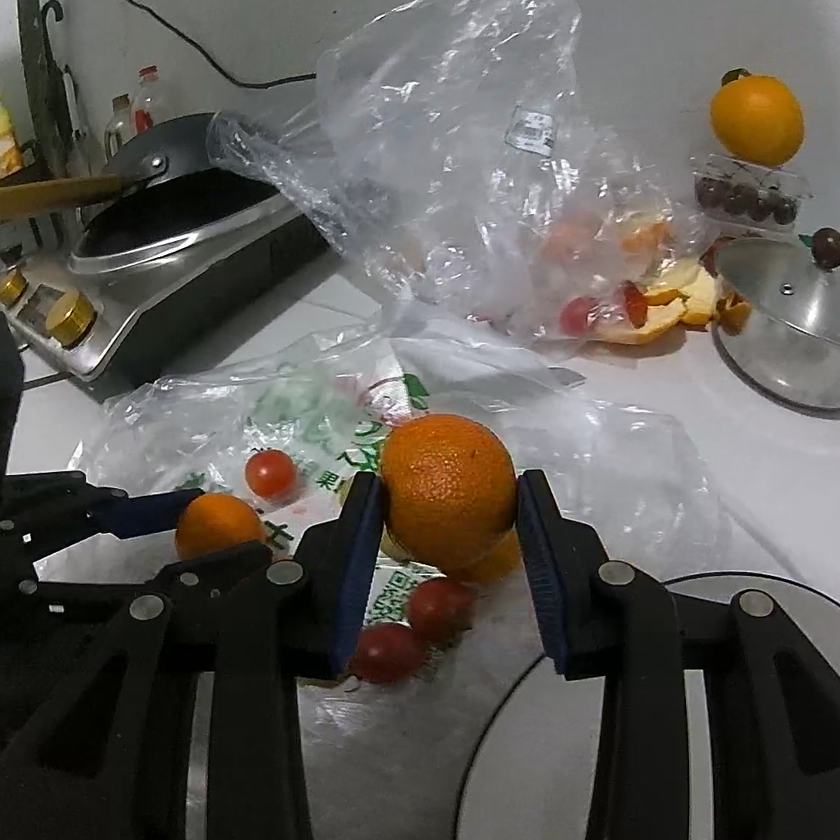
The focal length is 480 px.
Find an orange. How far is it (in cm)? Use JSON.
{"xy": [448, 475], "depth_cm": 10.7}
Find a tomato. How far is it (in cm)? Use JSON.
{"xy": [388, 652], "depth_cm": 14.8}
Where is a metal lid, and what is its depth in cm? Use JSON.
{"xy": [838, 305], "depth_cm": 25.6}
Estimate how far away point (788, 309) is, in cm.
24.1
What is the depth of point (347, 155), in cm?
28.6
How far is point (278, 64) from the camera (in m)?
0.56
